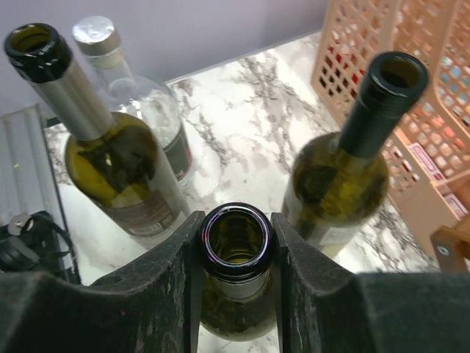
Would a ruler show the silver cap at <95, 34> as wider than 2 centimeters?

yes

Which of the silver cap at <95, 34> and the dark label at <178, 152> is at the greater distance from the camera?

the dark label

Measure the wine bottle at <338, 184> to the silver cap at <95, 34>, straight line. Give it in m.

0.214 meters

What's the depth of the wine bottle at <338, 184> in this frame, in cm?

21.5 centimeters

